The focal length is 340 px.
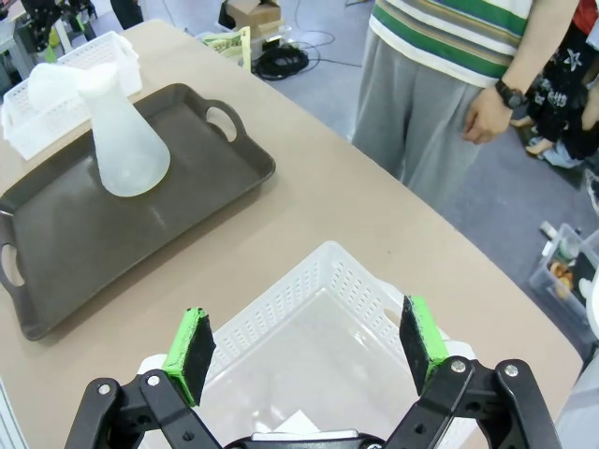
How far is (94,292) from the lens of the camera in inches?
13.00

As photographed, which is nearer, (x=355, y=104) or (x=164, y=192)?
(x=164, y=192)

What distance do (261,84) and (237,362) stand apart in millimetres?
461

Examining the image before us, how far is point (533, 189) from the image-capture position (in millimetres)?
1621

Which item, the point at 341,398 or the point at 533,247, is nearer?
the point at 341,398

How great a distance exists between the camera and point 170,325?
13.43 inches

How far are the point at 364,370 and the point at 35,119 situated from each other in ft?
2.052

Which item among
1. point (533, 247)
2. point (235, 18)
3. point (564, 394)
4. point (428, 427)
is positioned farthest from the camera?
point (235, 18)

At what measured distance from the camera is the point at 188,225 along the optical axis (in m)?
0.376

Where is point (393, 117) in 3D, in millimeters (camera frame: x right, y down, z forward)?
(223, -277, 765)

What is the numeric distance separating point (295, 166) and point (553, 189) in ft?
6.338

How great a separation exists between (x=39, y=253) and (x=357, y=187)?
452 millimetres

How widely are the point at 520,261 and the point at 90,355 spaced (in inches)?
66.62

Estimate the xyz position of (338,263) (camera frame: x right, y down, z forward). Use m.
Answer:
(0.035, 0.029, 0.317)

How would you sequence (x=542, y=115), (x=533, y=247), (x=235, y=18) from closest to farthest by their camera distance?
(x=533, y=247) → (x=542, y=115) → (x=235, y=18)

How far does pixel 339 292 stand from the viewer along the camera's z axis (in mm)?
349

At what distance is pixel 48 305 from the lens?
0.339m

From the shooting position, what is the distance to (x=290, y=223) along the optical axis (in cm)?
41.2

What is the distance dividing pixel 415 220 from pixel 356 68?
79.76 inches

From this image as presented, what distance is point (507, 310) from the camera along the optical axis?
352mm

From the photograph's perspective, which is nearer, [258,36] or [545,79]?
[545,79]

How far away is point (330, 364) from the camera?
1.061ft

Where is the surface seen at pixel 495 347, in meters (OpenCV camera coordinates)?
(0.223, 0.131, 0.329)
